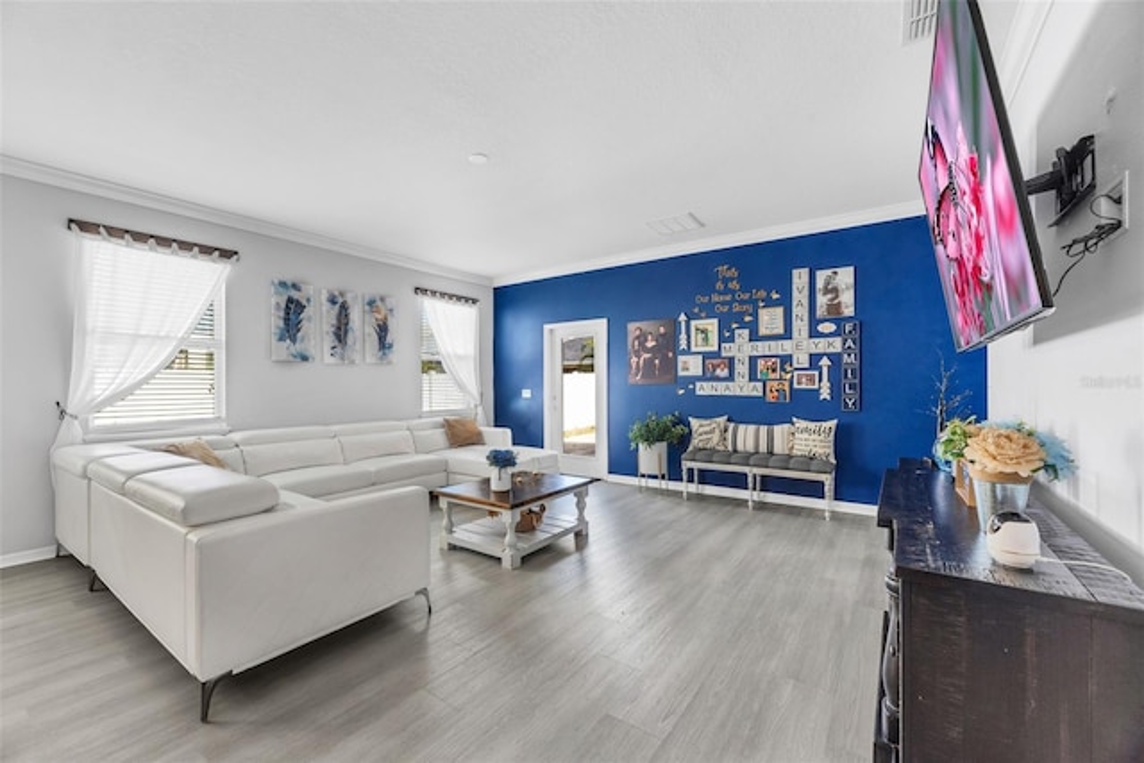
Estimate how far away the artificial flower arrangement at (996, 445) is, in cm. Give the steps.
Edges: (934, 442), (1075, 461)
Actual size ≈ 38.4 cm
Size in the image = √((1075 − 934)² + (461 − 442)²) = 142 px
Focal length ≈ 490 px
Distance from the camera = focal length × actual size ÷ size in the image = 490 × 38.4 ÷ 142 = 132.5 cm
